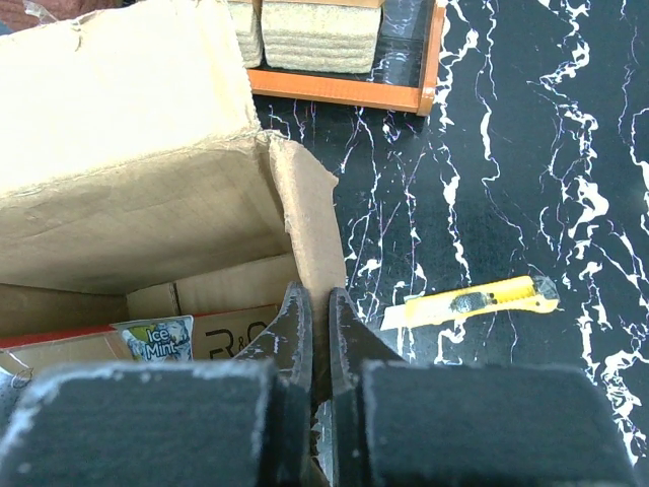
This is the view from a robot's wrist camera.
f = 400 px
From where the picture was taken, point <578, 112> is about 37 centimetres away.
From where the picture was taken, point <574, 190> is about 36 centimetres away.
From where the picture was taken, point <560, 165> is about 36 centimetres away.
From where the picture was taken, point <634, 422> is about 3 centimetres away.
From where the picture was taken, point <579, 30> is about 39 centimetres away.
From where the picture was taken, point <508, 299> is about 33 centimetres away.
